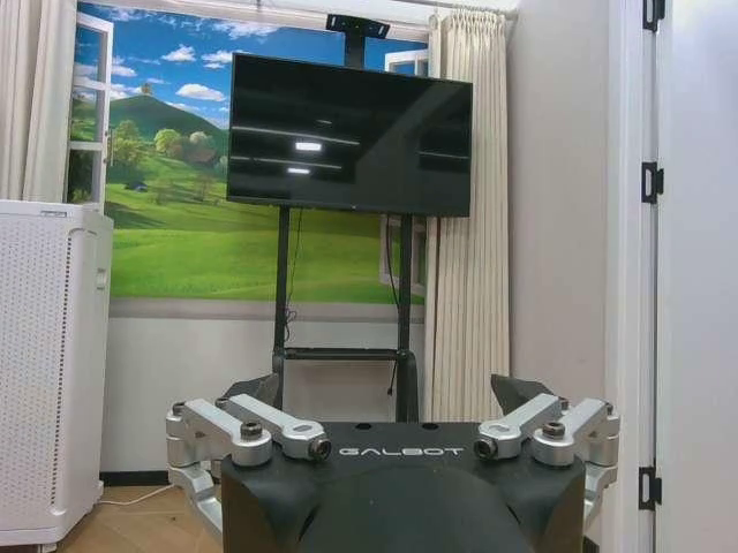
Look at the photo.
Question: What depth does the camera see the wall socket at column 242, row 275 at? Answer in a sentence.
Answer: I don't see a wall socket.

Question: Does the gap between the lens and the surface at column 62, row 427 exceed 3 m? Write 1 for yes and 0 for no.
Answer: 0

Question: Tell me how far it is between the surface at column 472, row 232 and the surface at column 227, row 66. Tell me briefly.
Answer: Straight line: 1.28 m.

Question: Tell me how far into the scene the television at column 348, row 136 sits, measured from the camera. Tell me briefly.
Answer: 1.75 m or so.

